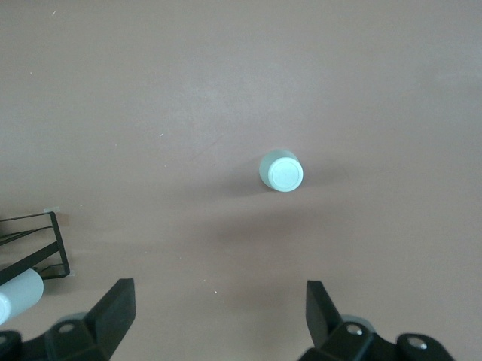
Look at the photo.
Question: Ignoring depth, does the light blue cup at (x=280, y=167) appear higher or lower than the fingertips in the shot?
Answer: The light blue cup at (x=280, y=167) is higher in the shot.

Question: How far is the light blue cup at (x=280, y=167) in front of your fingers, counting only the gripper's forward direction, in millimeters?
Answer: Along the tool axis, the light blue cup at (x=280, y=167) sits beyond the tool tip by 302 millimeters.

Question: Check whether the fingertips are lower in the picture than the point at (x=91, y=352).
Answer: No.

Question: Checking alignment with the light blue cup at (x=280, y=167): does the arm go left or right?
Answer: Relative to the end effector, the light blue cup at (x=280, y=167) falls on the right.

